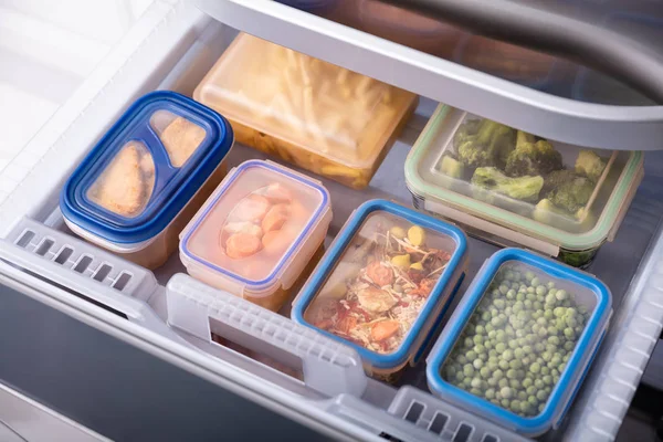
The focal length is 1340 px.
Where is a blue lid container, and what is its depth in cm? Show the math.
Location: (522, 341)
Edges: (466, 408), (577, 271)
Span in pixels = √((577 − 466)² + (408 − 271)²) = 176 px
True span ≈ 14.2 cm
Depth = focal length × true span / span in pixels = 1340 × 14.2 / 176 = 108.1 cm
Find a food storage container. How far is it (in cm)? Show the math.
Location: (521, 185)
Edges: (408, 158), (624, 211)
Span in pixels = √((624 − 408)² + (211 − 158)²) = 222 px
True span ≈ 19.2 cm
Depth = focal length × true span / span in pixels = 1340 × 19.2 / 222 = 115.9 cm
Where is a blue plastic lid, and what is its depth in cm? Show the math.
Location: (566, 375)
Edges: (464, 406), (586, 275)
Span in pixels = √((586 − 464)² + (406 − 275)²) = 179 px
True span ≈ 14.3 cm
Depth = focal length × true span / span in pixels = 1340 × 14.3 / 179 = 107.1 cm
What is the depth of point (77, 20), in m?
1.52
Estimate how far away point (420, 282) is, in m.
1.12
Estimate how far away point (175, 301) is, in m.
1.09
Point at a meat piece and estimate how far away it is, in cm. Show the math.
Location: (123, 183)
Edges: (117, 213), (132, 141)
Span in pixels = √((132 − 117)² + (213 − 141)²) = 74 px
True span ≈ 6.3 cm
Depth = focal length × true span / span in pixels = 1340 × 6.3 / 74 = 114.1 cm
